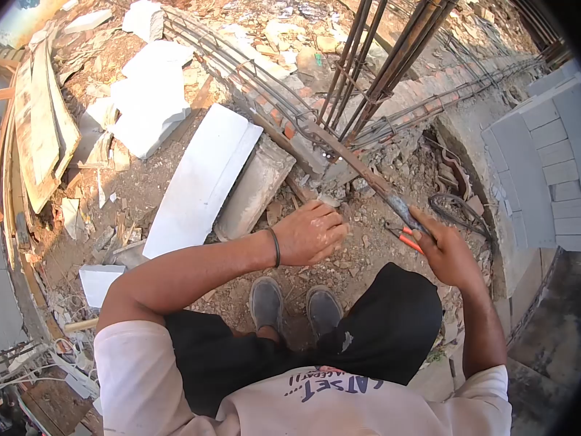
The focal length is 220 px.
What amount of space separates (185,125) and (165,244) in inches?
17.73

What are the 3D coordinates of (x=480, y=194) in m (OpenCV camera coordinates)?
(0.816, -0.109, 0.693)

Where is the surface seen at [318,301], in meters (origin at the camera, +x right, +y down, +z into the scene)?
(0.085, 0.242, 0.616)

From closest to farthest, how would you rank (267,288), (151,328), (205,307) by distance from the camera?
(151,328) → (267,288) → (205,307)

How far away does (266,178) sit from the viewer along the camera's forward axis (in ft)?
2.367

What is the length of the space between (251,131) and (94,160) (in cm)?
68.8

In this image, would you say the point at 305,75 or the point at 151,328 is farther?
the point at 305,75

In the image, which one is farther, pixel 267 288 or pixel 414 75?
pixel 414 75

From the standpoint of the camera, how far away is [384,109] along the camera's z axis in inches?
23.92

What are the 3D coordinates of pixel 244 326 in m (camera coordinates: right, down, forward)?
(-0.141, 0.344, 0.639)

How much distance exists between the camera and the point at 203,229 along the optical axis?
0.714m

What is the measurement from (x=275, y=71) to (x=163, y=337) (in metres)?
0.757

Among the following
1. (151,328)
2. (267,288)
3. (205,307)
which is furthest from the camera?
(205,307)

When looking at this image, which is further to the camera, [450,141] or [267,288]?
[450,141]

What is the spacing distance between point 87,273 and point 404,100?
1.458 metres

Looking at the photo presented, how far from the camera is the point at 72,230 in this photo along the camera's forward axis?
0.665 metres

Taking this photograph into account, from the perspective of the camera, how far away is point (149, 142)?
0.636m

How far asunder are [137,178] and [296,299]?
738 millimetres

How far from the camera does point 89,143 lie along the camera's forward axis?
1.973ft

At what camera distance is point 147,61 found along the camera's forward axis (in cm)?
59.6

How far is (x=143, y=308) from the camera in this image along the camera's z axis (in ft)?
0.678

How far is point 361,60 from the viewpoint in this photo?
28.3cm

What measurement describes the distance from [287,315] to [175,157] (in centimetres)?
68.0
